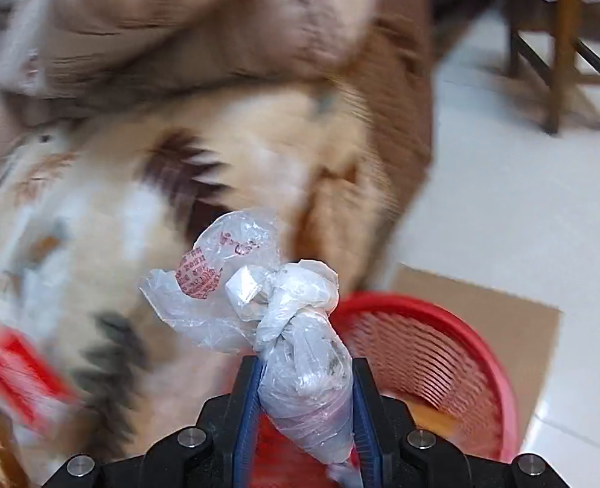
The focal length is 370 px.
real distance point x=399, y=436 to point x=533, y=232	26 inches
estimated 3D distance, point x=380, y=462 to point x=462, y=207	27 inches
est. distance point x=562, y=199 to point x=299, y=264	29 inches
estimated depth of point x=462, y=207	27 inches
